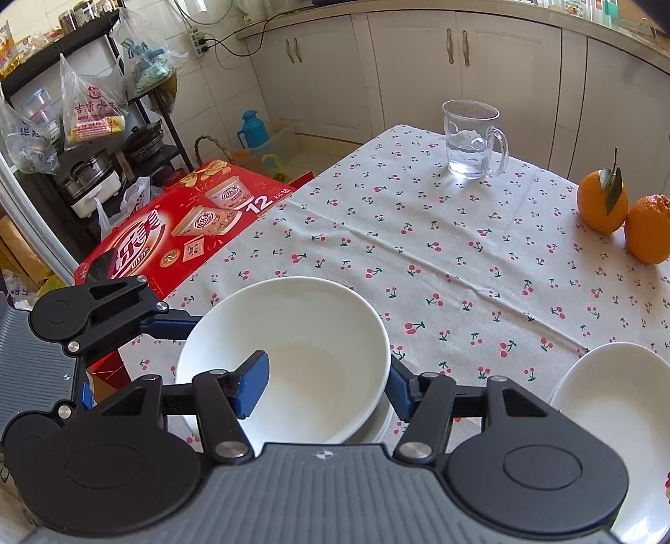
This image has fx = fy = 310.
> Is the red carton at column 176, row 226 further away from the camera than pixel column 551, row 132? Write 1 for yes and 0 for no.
0
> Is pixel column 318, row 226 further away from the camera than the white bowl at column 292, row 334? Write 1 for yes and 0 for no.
1
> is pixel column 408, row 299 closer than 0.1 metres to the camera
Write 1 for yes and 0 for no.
0
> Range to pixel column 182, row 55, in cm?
84.0 centimetres
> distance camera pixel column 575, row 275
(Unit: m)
0.259 metres
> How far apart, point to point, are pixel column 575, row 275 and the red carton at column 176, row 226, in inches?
23.8 inches
